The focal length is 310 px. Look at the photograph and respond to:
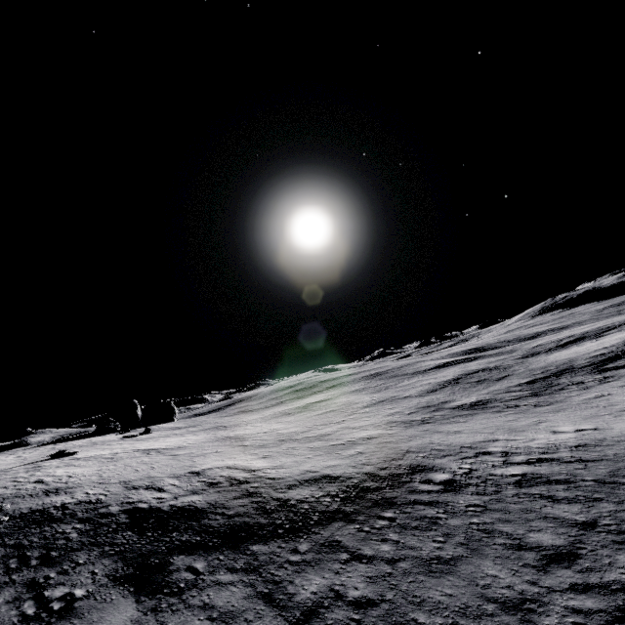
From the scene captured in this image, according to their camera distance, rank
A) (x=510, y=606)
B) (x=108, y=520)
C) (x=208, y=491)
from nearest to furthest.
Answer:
(x=510, y=606), (x=108, y=520), (x=208, y=491)

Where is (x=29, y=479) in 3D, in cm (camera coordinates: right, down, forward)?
(-2216, 1313, 2450)

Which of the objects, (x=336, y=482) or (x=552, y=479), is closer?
(x=552, y=479)

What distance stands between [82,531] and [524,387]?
38.1 metres

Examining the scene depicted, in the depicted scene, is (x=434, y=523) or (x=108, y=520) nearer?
(x=434, y=523)

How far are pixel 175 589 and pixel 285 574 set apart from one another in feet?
14.3

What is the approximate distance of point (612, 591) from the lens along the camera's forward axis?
27.4ft

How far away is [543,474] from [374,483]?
8.28 meters

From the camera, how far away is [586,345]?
44594 mm

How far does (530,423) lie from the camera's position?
71.4 feet

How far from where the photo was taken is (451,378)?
4788 cm

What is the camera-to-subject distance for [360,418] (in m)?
36.2

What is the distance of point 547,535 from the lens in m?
10.9

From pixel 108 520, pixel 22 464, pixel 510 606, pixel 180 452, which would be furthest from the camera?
pixel 22 464

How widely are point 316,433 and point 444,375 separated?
29.3 m

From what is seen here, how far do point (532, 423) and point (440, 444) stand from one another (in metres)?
6.56

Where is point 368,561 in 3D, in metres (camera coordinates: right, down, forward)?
(2.11, 9.34, 11.75)

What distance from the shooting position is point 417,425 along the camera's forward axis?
27.6 m

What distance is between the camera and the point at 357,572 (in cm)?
1127

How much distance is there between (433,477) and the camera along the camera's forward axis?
17.1 metres

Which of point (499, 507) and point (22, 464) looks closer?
point (499, 507)

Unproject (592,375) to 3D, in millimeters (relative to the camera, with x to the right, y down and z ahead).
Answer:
(26594, 5987, 29703)

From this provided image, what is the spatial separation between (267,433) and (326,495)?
22.9 meters
